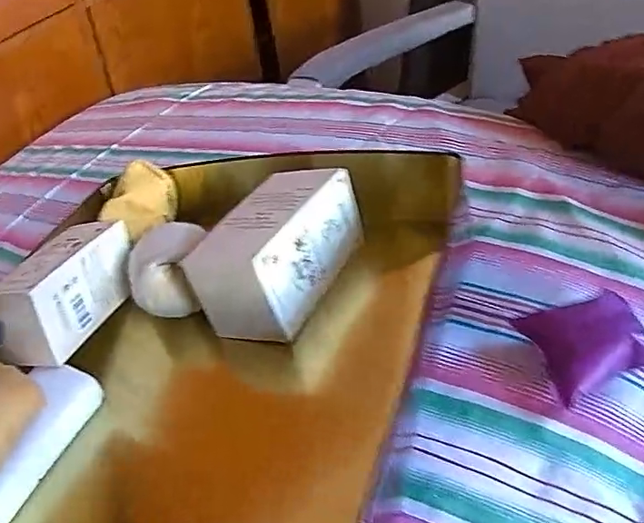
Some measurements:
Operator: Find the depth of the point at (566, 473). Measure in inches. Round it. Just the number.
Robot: 8
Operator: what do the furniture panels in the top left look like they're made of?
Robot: They look like wood, with an orange-brown finish.
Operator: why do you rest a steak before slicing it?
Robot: Resting lets the juices settle so less runs out when you cut it.
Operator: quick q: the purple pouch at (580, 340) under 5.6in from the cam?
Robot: No
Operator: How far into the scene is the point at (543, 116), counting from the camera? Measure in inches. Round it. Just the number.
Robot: 17
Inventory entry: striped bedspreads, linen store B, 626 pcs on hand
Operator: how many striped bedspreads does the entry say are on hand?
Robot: 626 pcs
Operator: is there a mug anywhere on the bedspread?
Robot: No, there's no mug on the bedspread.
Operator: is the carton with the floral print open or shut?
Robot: It looks shut.
